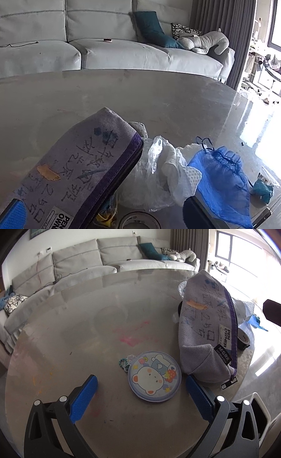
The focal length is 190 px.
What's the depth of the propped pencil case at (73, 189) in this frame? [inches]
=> 6.6
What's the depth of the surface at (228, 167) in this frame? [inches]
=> 12.0
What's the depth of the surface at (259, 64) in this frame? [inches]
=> 119.1
